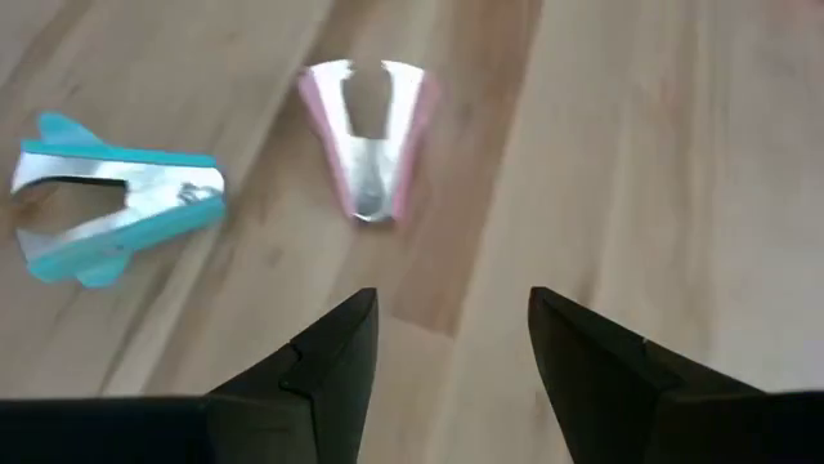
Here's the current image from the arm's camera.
Operator: What's the camera depth reading for the teal remover at (155, 192)?
Robot: Looks like 13.4 cm.
Operator: What vertical jog, in the tool frame, puts the fingertips in line with the teal remover at (155, 192)?
Robot: Moving 2.1 cm up aligns it.
Operator: which way to nudge the arm for the teal remover at (155, 192), left or right
Robot: From what I can see, left.
